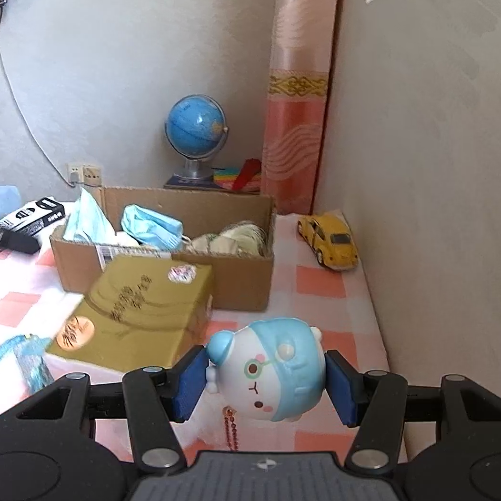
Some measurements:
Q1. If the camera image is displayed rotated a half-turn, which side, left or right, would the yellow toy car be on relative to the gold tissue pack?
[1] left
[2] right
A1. 1

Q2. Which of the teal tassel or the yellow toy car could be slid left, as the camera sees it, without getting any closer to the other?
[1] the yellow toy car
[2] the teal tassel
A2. 2

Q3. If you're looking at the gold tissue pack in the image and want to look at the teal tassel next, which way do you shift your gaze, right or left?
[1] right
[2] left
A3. 2

